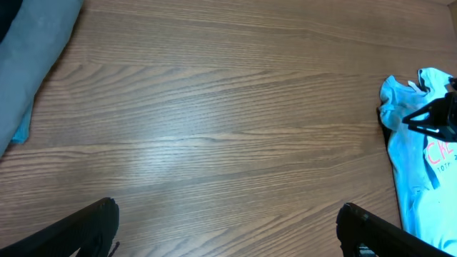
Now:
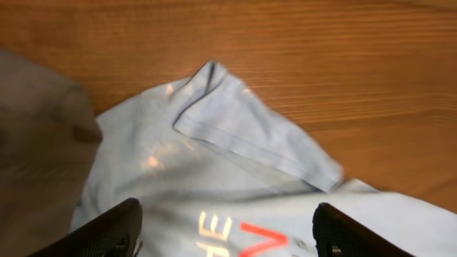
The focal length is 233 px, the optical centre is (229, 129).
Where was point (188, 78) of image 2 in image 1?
out of view
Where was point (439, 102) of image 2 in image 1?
[314, 28]
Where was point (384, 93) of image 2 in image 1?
[273, 15]
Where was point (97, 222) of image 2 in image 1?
on the gripper
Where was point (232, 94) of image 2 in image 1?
out of view
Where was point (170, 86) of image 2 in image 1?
out of view
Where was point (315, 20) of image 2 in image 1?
out of view
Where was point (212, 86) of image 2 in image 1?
out of view
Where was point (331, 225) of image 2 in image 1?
on the gripper
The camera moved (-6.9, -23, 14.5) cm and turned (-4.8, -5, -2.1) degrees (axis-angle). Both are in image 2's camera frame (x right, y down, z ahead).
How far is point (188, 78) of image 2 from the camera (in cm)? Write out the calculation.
In image 1: out of view, so can't triangulate
Depth by eye ≈ 23.8 cm
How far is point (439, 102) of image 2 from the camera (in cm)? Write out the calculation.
In image 1: (314, 28)
Lens distortion: small
Without the rotation = (314, 28) rotated by (4.8, 5, 2.1) degrees = (346, 3)
Shift in y = 3 - 102 = -99 px
Pixels from centre = 3 - 129 = -126 px
Depth = (focal length × move down - pixels from centre × move ahead) / shift = (233 × (-23) - (-126) × 14.5) / (-99) = (-5359 - (-1827)) / (-99) = -3532 / (-99) = 35.7 cm
